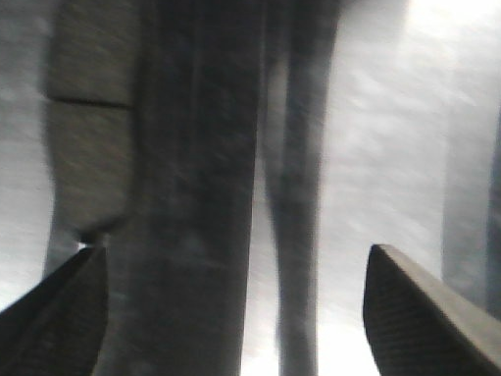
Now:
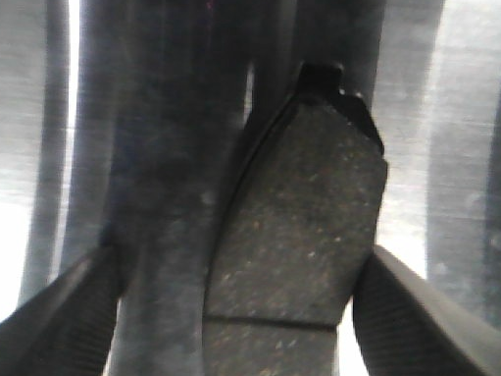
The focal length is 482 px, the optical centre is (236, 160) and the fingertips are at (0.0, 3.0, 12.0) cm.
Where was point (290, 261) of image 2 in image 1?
[87, 55]
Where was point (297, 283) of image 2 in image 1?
[94, 70]
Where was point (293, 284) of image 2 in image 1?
[92, 72]
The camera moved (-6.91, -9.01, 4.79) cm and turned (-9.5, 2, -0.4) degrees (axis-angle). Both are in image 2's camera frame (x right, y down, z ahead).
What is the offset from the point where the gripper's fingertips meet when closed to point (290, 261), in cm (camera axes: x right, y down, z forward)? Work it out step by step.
Same point in image 1: (87, 55)
Lens distortion: small
Without the rotation = (87, 55) rotated by (9.5, -2, 0.4) degrees = (61, -36)
Shift in y = -36 - 261 = -297 px
Pixels from centre = -36 - 160 = -196 px
Depth = (focal length · move down - pixels from centre · move ahead) / shift = (482 · (-9.01) - (-196) · 4.79) / (-297) = (-4342.82 - (-938.84)) / (-297) = -3403.98 / (-297) = 11.5 cm
Right of the camera = (x - centre x) · depth / focal length = (290 - 236) · 11.5 / 482 = 1.3 cm
Down from the camera = (y - centre y) · depth / focal length = (261 - 160) · 11.5 / 482 = 2.4 cm
Offset = (right, down, depth) - fingertips = (1.3, 2.4, 11.5) - (0.0, 3.0, 12.0) = (1.3, -0.6, -0.5) cm
Is that point where the fingertips would close? yes
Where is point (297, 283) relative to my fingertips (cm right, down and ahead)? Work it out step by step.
Same point in image 1: (94, 70)
Lens distortion: small
Without the rotation = (94, 70) rotated by (9.5, -2, 0.4) degrees = (69, -19)
Shift in y = -19 - 283 = -302 px
Pixels from centre = -19 - 160 = -179 px
Depth = (focal length · move down - pixels from centre · move ahead) / shift = (482 · (-9.01) - (-179) · 4.79) / (-302) = (-4342.82 - (-857.41)) / (-302) = -3485.41 / (-302) = 11.5 cm
Right of the camera = (x - centre x) · depth / focal length = (297 - 236) · 11.5 / 482 = 1.5 cm
Down from the camera = (y - centre y) · depth / focal length = (283 - 160) · 11.5 / 482 = 2.9 cm
Offset = (right, down, depth) - fingertips = (1.5, 2.9, 11.5) - (0.0, 3.0, 12.0) = (1.5, -0.1, -0.5) cm
Is that point where the fingertips would close? yes
